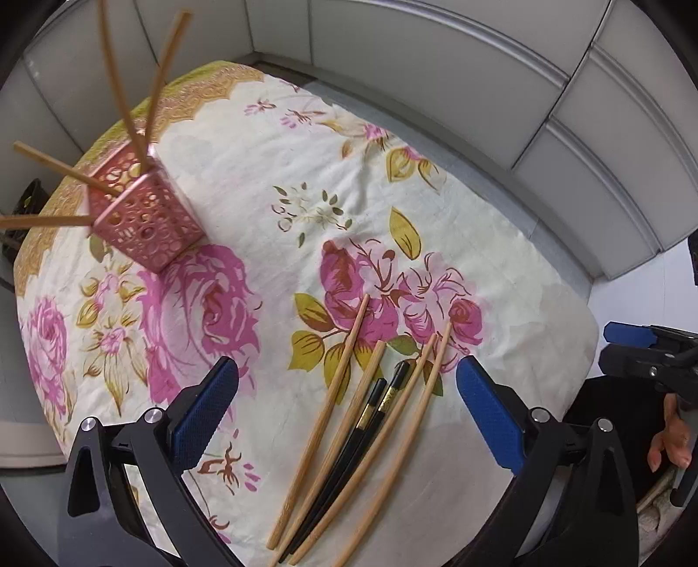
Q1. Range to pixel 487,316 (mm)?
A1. 209mm

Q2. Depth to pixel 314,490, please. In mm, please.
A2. 160mm

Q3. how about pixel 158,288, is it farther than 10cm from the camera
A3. Yes

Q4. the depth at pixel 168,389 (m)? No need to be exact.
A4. 0.18m

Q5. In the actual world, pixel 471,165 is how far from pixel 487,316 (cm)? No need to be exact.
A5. 65cm

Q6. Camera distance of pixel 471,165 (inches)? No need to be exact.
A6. 27in

